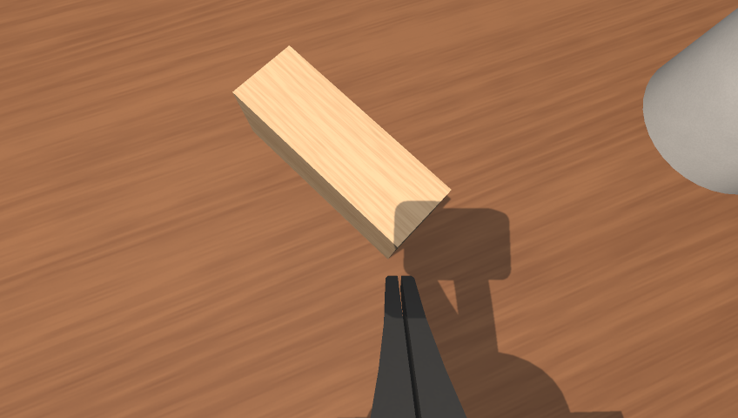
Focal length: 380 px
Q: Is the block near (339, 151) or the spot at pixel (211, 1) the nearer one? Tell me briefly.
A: the block near (339, 151)
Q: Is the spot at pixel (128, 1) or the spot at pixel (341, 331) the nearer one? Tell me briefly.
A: the spot at pixel (341, 331)
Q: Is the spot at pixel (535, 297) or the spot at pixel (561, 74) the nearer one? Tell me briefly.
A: the spot at pixel (535, 297)
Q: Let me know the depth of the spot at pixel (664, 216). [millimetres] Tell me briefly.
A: That's 194mm.
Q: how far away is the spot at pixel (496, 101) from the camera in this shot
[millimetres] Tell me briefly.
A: About 205mm from the camera.
